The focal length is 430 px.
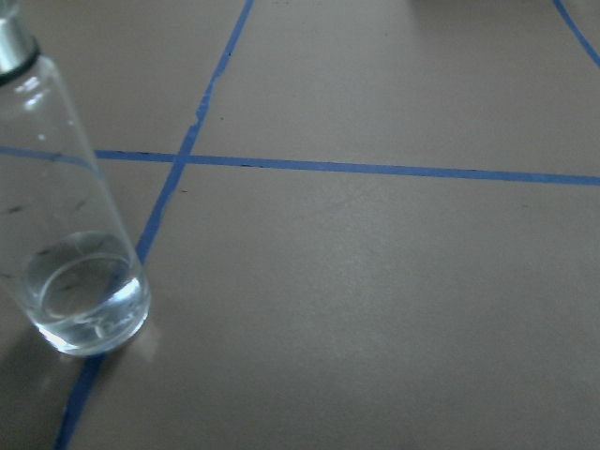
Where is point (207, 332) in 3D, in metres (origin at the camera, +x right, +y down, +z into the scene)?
(-0.053, 0.061, 0.244)

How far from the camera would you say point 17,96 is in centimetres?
14.7

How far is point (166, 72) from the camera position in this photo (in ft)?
1.44

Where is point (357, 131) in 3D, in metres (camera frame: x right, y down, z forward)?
(0.049, -0.079, 0.373)

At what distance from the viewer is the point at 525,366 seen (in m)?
0.23

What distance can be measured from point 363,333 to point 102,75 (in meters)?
0.37

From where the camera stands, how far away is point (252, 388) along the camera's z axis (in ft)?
0.73

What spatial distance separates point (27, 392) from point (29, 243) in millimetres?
93

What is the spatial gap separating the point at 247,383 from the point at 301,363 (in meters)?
0.03

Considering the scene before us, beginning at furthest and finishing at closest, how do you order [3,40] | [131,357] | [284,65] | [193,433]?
[284,65] → [131,357] → [193,433] → [3,40]

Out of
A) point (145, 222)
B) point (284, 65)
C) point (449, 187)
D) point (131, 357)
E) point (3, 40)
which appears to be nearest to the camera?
point (3, 40)

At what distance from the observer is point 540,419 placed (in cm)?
21.4

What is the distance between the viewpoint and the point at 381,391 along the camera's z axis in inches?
8.77

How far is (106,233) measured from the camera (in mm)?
204

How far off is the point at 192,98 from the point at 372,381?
302mm

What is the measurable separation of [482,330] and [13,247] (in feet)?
0.78

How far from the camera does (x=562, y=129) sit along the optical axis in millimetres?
377

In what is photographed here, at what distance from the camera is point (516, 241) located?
0.29 meters

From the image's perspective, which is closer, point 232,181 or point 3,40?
point 3,40

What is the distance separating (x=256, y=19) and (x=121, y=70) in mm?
179

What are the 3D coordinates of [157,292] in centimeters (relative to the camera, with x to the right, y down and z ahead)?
(-8.6, 4.1, 26.2)

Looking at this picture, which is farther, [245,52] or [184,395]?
[245,52]

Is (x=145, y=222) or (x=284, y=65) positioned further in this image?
(x=284, y=65)
